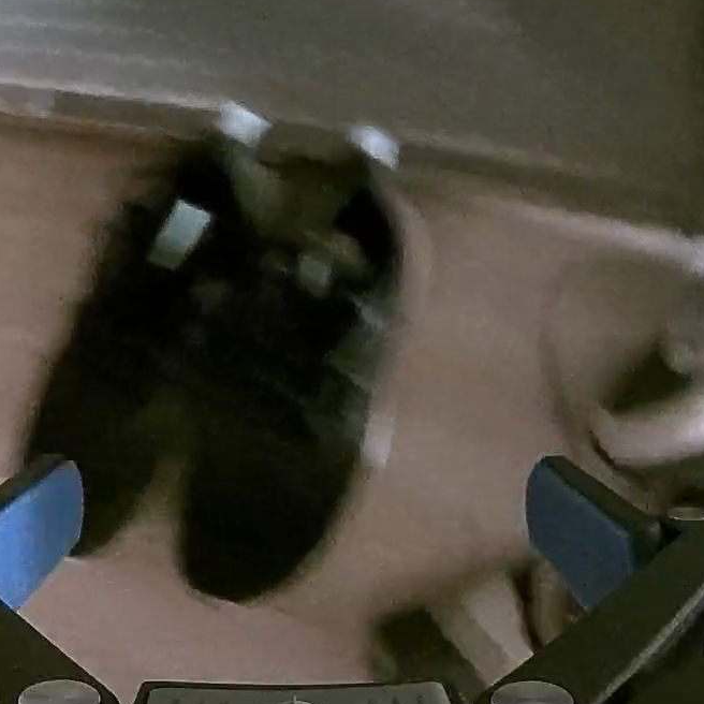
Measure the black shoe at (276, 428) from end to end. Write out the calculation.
Real size: about 23.4 cm
Edge pixels: (236, 601), (339, 164)
Size in pixels = sqrt((339 - 236)^2 + (601 - 164)^2) = 449 px
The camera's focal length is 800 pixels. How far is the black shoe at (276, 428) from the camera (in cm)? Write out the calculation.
Distance = focal length * real size / size in pixels = 800 * 23.4 / 449 = 41.7 cm
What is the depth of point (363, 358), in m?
0.383
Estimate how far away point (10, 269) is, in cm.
47.7
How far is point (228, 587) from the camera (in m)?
0.395
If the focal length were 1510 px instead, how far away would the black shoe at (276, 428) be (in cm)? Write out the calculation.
Distance = focal length * real size / size in pixels = 1510 * 23.4 / 449 = 78.7 cm
